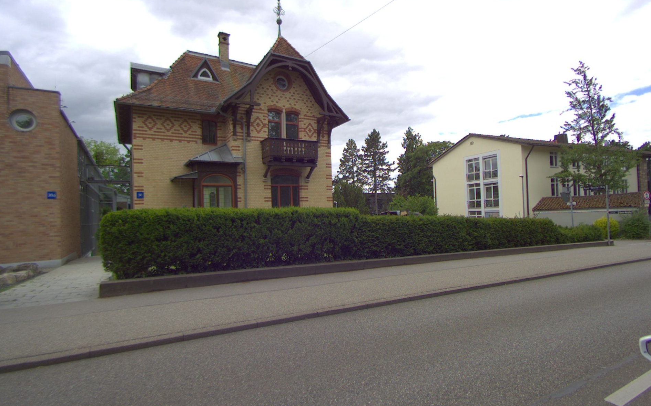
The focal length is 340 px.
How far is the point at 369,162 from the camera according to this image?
6768cm

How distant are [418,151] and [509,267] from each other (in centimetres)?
6433

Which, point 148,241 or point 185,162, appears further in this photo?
point 185,162

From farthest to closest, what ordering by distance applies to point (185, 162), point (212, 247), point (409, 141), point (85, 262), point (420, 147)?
point (409, 141)
point (420, 147)
point (185, 162)
point (85, 262)
point (212, 247)

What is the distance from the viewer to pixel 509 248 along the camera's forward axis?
13.2 m

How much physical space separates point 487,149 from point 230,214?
3477cm

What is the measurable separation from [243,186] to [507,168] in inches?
1119

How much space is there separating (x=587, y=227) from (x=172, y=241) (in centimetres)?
1990

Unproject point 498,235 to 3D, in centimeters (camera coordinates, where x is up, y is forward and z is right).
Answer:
(-126, 1367, 701)

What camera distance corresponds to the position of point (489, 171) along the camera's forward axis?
36.4m

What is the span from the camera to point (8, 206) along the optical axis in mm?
13758

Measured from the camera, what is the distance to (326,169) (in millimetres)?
19819

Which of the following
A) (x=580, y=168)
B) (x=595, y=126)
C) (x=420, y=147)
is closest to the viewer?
(x=595, y=126)

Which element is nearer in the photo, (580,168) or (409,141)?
(580,168)

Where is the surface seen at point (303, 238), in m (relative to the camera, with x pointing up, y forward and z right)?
(-0.92, 9.08, -0.59)

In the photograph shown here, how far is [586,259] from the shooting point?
10.3m

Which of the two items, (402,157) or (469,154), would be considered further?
(402,157)

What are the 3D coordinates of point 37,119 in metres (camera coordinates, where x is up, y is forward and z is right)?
(3.36, 14.28, -12.08)

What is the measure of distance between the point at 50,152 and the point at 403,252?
15081mm

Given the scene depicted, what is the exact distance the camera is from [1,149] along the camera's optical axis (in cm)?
1371

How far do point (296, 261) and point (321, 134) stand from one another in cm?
1216

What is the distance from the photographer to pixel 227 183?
57.4ft

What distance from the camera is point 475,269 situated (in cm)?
884
